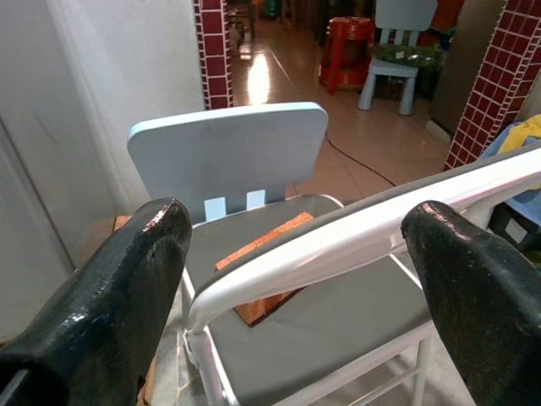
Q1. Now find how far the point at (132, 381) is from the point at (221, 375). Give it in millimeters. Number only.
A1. 474

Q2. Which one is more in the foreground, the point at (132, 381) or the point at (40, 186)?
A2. point at (132, 381)

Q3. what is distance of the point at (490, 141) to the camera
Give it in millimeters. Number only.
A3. 1177

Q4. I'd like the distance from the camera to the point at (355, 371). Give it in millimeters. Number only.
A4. 512

